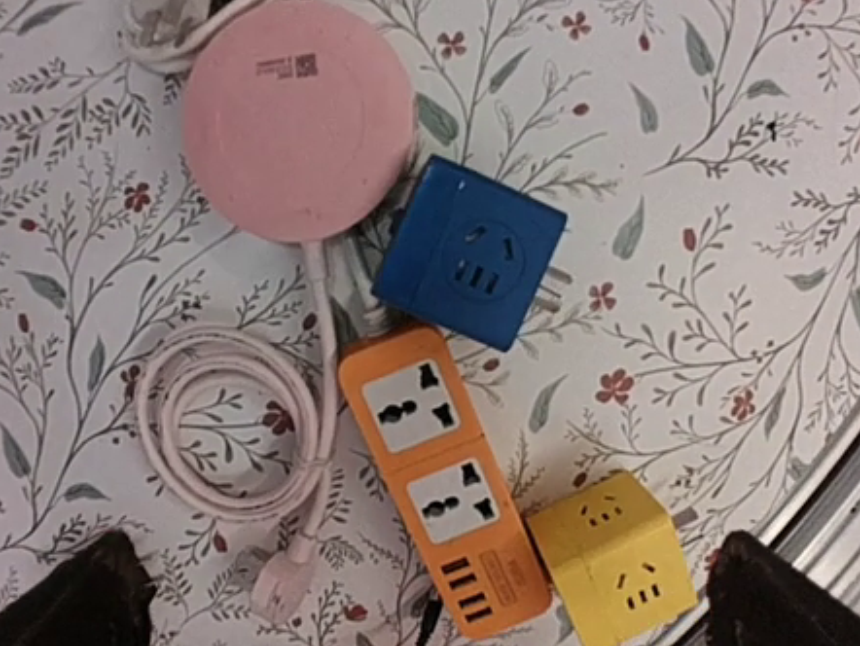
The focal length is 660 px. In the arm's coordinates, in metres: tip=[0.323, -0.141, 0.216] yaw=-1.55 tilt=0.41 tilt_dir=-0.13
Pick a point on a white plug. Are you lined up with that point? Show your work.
White plug: pixel (158, 22)
Spot straight below the gripper: (397, 349)
Offset right in the picture ≈ -0.103 m
Offset up in the picture ≈ 0.140 m
Picture right, in the arm's axes = (cos(yaw), sin(yaw)) = (cos(-1.55), sin(-1.55)) = (0.021, -1.000)
Picture up, in the arm's axes = (-sin(yaw), cos(yaw)) = (1.000, 0.021)
Move = offset right · picture right + offset up · picture up = -0.103 · (0.021, -1.000) + 0.140 · (1.000, 0.021) = (0.138, 0.106) m
Goal = tip + move = (0.323, -0.141) + (0.138, 0.106) = (0.461, -0.035) m
Distance to move = √(0.138² + 0.106²) = 0.174 m
Lined up (within 0.02 m)? 0.174 ≥ 0.02, so no
